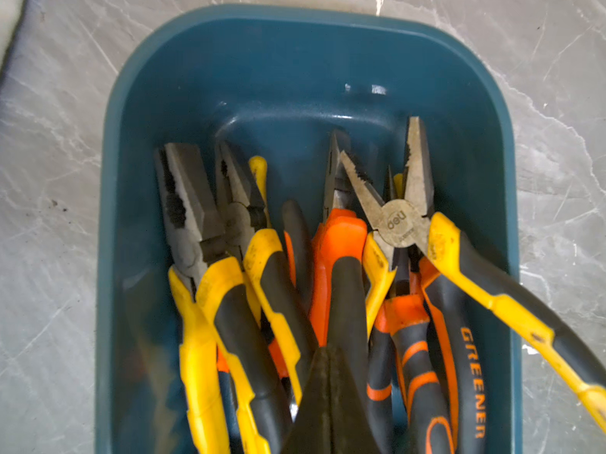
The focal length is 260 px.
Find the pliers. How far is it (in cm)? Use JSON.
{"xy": [252, 242], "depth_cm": 12.2}
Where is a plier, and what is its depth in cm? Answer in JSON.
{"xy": [404, 221], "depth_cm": 11.2}
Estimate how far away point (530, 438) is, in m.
0.183
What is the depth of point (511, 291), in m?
0.089
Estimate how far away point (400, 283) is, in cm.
12.8
